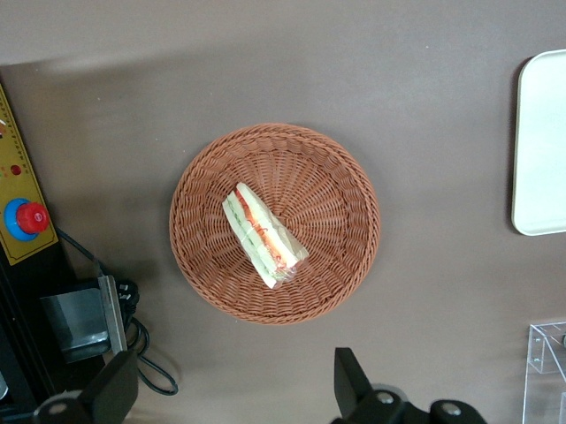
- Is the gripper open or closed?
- The gripper is open.
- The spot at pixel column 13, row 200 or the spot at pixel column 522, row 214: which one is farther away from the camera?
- the spot at pixel column 522, row 214
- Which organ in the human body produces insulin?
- The pancreas
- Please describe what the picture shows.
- A wrapped sandwich rests in a round woven basket on a grey surface, with a pale tray at the right, a yellow panel bearing a red button at the left, and black gripper fingers along the lower edge.
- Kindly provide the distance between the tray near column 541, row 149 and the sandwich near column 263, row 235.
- approx. 43 cm
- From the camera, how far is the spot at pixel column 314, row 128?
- approx. 50 cm
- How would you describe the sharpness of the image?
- Generally clear and in focus
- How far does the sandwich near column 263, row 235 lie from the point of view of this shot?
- approx. 44 cm
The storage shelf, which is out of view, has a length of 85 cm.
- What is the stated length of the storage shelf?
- The stated length of the storage shelf is 85 cm.
